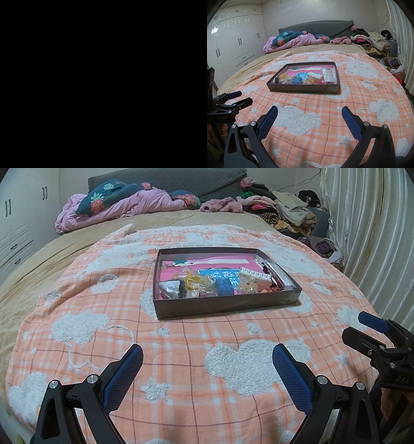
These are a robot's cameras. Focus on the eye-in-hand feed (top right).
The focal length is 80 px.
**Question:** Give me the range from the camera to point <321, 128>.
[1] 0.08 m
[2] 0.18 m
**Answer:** [2] 0.18 m

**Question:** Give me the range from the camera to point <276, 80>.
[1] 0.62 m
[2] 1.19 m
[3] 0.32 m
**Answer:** [3] 0.32 m

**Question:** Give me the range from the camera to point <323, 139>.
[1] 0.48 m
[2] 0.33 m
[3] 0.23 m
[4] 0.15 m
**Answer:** [4] 0.15 m

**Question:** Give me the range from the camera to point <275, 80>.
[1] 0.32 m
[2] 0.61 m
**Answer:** [1] 0.32 m

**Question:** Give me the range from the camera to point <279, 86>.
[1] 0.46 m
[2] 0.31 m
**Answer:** [2] 0.31 m

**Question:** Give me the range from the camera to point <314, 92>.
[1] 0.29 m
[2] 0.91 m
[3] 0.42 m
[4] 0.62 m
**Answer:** [1] 0.29 m

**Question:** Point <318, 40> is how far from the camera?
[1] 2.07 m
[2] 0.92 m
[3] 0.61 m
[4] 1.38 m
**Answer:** [4] 1.38 m

